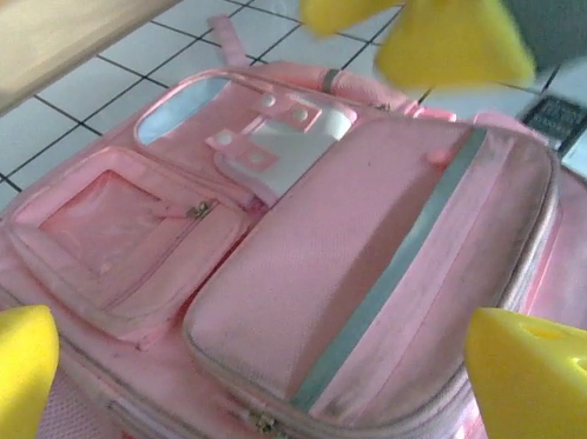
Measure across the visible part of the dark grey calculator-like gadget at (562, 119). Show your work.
Physical size ≈ 5.0 cm
Opposite edges: (540, 100), (580, 134)
Size in the image = sqrt((580 - 540)^2 + (134 - 100)^2) = 52 px
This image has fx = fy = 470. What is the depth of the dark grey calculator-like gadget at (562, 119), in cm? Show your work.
Distance from the camera = focal length * physical size / size in the image = 470 * 5.0 / 52 = 45.2 cm
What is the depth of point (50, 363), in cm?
9.2
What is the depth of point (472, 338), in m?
0.093
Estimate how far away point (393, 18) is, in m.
0.612
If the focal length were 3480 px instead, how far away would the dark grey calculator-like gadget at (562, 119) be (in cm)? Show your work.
Distance from the camera = focal length * physical size / size in the image = 3480 * 5.0 / 52 = 334.6 cm
